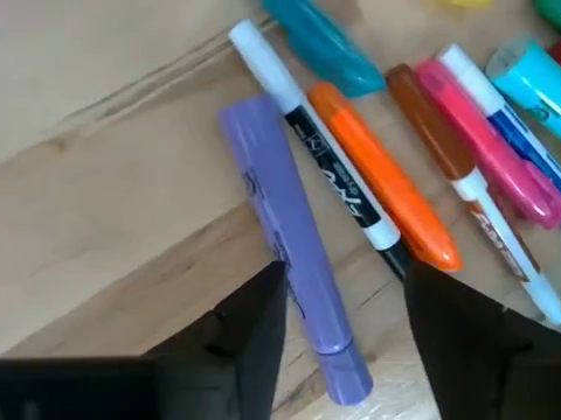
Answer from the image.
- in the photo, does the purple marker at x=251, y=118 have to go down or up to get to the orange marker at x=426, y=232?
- Down.
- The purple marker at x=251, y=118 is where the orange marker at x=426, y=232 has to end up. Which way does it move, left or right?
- Left.
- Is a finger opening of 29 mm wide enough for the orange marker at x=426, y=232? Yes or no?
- Yes.
